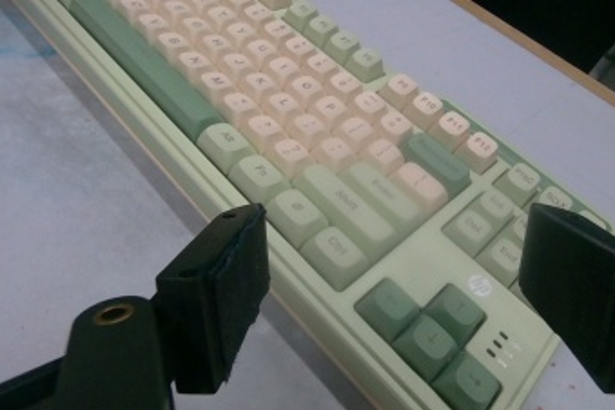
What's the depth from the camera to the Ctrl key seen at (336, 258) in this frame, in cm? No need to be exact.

15 centimetres.

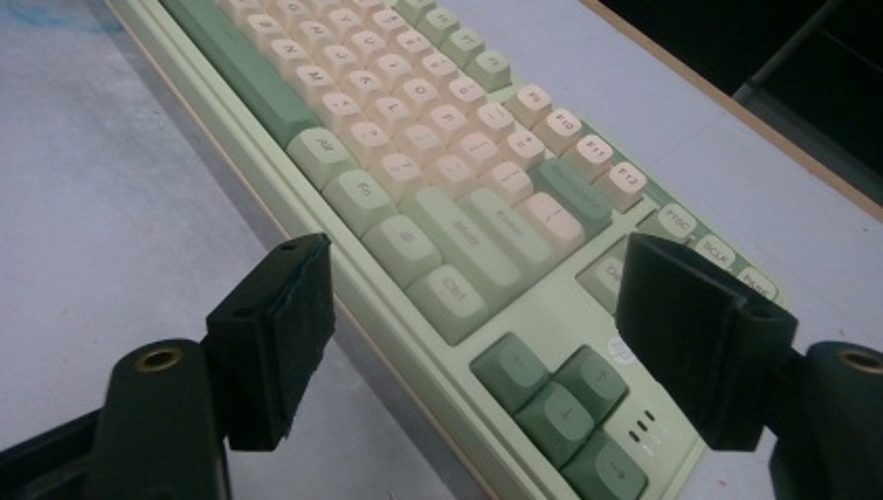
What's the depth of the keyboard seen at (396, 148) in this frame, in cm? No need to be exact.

17 centimetres.

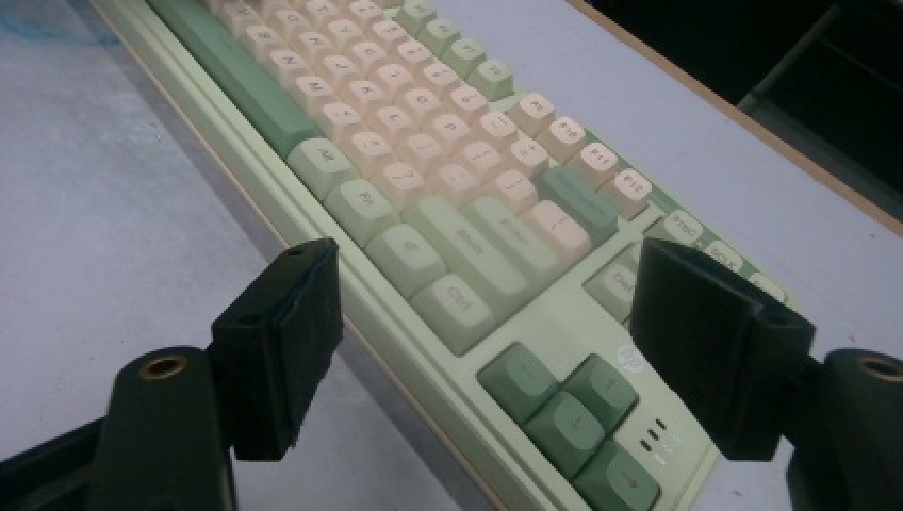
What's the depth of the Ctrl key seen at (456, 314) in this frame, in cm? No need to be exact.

14 centimetres.

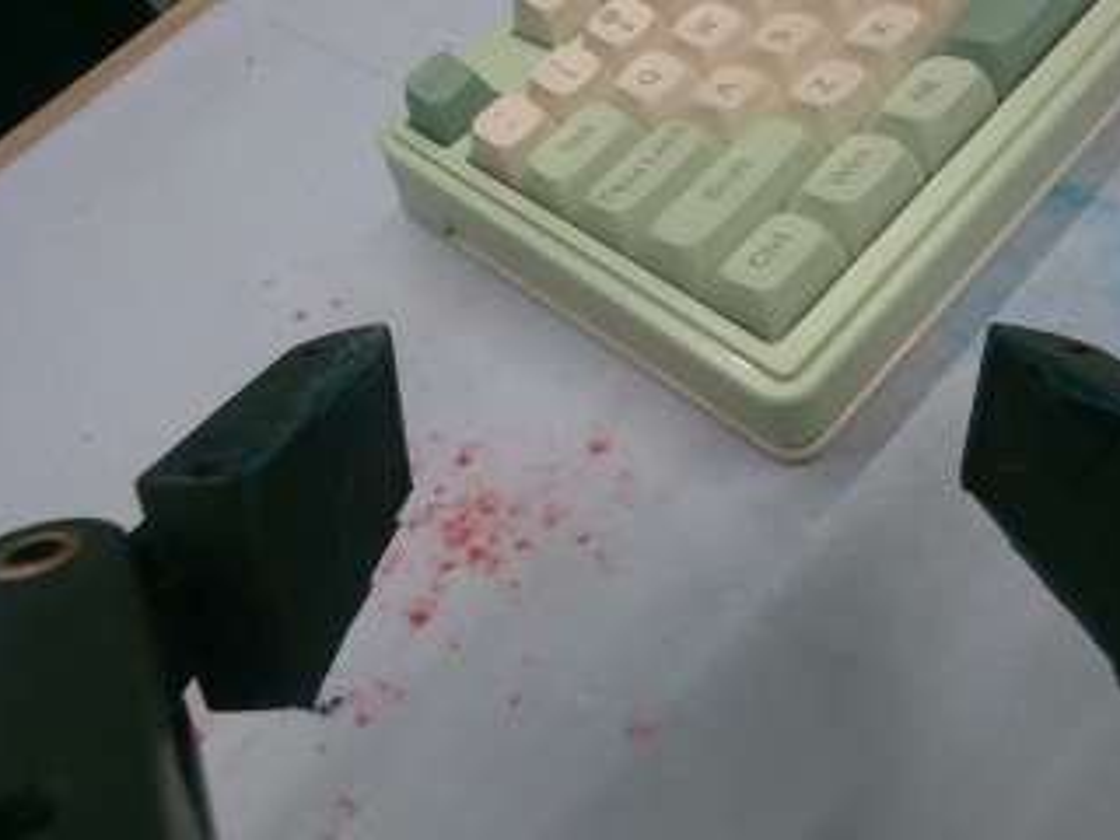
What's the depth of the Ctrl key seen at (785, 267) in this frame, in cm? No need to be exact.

13 centimetres.

